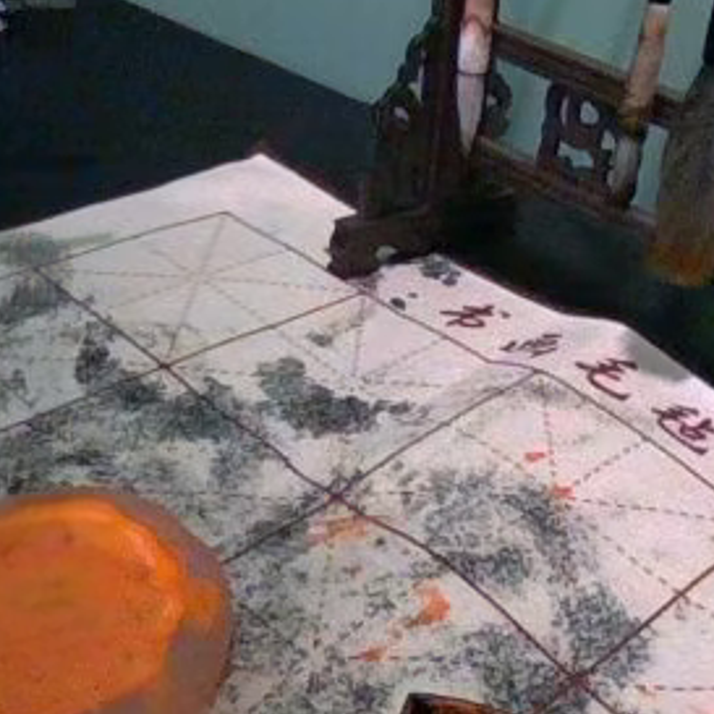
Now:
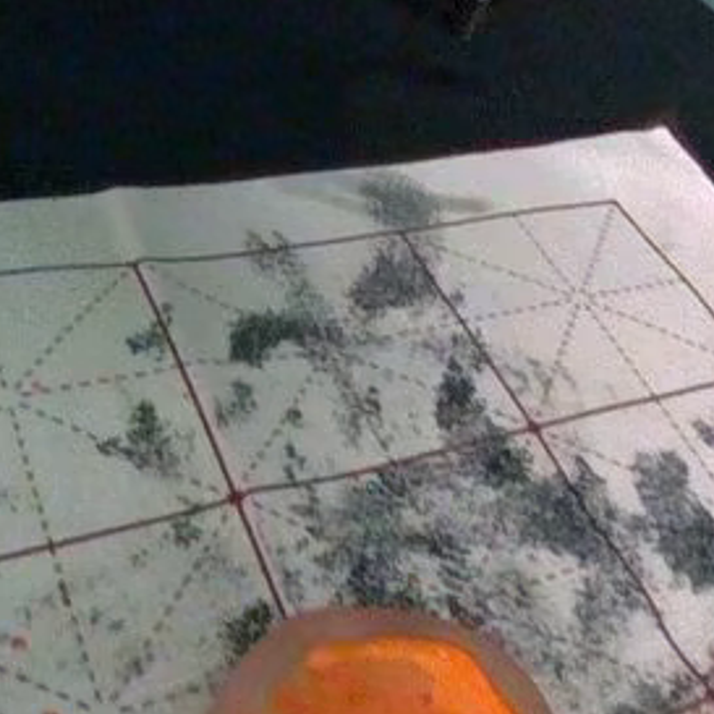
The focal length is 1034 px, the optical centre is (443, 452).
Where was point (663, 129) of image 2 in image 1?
[260, 155]
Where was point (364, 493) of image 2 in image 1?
[15, 438]
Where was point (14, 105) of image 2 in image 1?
out of view
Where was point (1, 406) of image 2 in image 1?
out of view
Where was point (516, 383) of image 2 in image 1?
[146, 341]
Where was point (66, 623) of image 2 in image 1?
out of view
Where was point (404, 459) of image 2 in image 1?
[49, 410]
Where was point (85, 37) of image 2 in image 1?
out of view
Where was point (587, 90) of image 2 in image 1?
[193, 145]
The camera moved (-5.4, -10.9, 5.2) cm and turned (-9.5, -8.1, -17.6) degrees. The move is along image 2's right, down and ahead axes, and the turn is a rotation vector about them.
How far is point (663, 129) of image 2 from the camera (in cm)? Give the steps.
In image 1: (260, 155)
Lens distortion: small
Corrected for the turn = (260, 155) rotated by (9.5, 8.1, 17.6) degrees = (530, -58)
Disparity in y = -58 − 129 = -187 px
Pixels from centre = -58 − 452 = -510 px
Depth = (focal length × move down − pixels from centre × move ahead) / disparity = (1034 × (-10.9) − (-510) × 5.2) / (-187) = (-11270.6 − (-2652)) / (-187) = -8618.6 / (-187) = 46.1 cm
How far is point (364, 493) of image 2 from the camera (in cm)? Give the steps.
In image 1: (15, 438)
Lens distortion: small
Corrected for the turn = (15, 438) rotated by (9.5, 8.1, 17.6) degrees = (217, 166)
Disparity in y = 166 − 493 = -327 px
Pixels from centre = 166 − 452 = -286 px
Depth = (focal length × move down − pixels from centre × move ahead) / disparity = (1034 × (-10.9) − (-286) × 5.2) / (-327) = (-11270.6 − (-1487.2)) / (-327) = -9783.4 / (-327) = 29.9 cm
